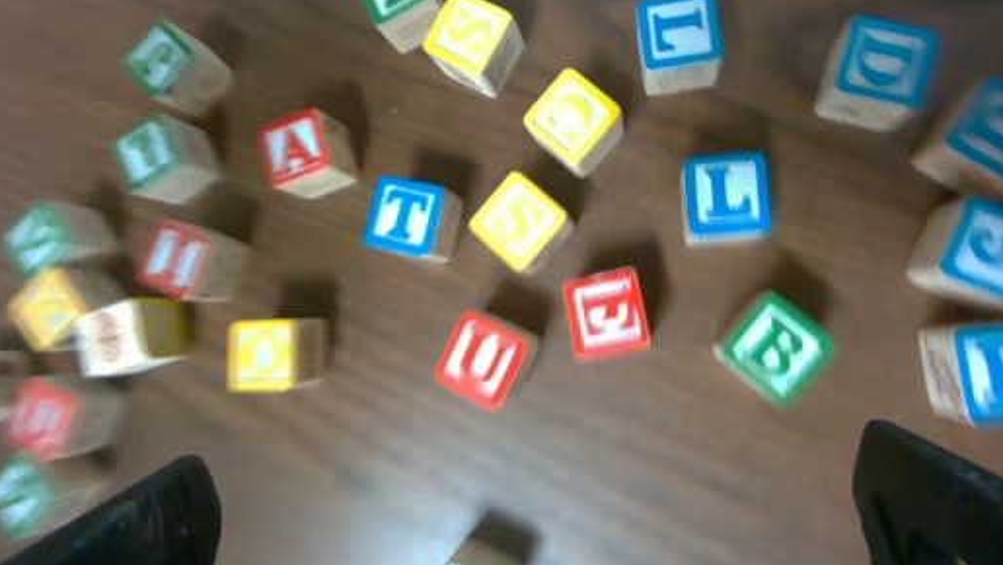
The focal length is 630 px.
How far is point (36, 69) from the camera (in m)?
0.351
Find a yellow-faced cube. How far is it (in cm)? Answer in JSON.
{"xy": [472, 43], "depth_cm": 26.6}
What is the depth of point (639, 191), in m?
0.276
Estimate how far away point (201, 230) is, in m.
0.292
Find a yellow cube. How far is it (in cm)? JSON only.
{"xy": [519, 225], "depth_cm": 25.5}
